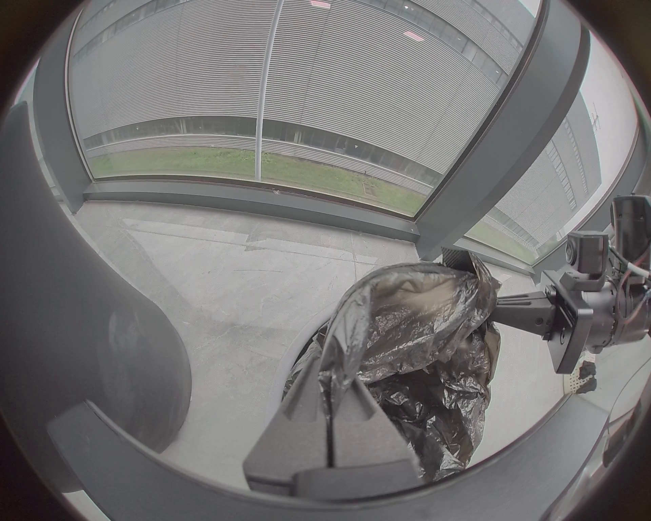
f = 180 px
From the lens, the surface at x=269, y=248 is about 18 inches away.
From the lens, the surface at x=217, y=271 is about 15 inches away.
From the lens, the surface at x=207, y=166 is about 18 inches away.
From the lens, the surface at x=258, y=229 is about 19 inches away.
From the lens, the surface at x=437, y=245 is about 21 inches away.
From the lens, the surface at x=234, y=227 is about 18 inches away.
